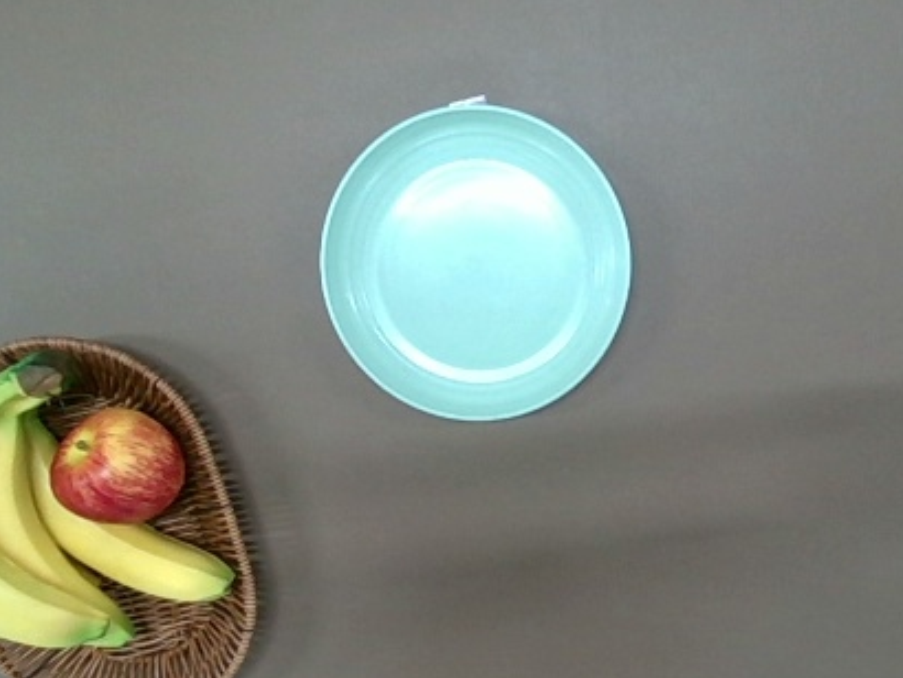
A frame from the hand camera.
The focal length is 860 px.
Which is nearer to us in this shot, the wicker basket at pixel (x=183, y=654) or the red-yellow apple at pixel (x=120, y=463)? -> the red-yellow apple
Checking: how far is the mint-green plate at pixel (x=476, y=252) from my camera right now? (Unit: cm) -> 56.0 centimetres
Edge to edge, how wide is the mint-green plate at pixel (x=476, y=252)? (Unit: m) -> 0.196 metres
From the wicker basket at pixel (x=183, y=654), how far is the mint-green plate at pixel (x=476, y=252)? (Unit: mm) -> 358 millimetres
